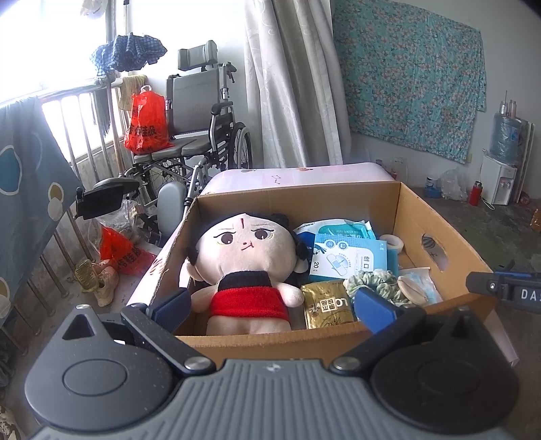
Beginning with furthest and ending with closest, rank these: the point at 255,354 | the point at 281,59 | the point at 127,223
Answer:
1. the point at 127,223
2. the point at 281,59
3. the point at 255,354

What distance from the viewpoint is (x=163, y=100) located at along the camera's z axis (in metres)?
1.420

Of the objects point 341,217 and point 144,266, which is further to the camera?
point 144,266

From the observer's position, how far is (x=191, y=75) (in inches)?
67.45

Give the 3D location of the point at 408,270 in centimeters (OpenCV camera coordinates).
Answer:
(21.9, 6.8, 36.1)

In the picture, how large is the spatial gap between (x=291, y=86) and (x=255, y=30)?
0.435 metres

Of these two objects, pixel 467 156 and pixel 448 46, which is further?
pixel 467 156

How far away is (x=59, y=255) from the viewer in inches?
45.35

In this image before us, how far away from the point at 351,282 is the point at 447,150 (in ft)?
6.458

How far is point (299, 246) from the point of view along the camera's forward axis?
0.392 m

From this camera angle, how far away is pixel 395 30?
1.239m

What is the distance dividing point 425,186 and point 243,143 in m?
1.531

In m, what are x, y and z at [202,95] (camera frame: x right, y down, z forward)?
(-0.552, -1.038, 1.725)

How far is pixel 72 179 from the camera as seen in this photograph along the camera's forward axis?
1.151m

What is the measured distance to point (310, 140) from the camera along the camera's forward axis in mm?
1213

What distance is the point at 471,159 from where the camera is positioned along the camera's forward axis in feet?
5.203

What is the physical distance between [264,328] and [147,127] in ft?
4.872
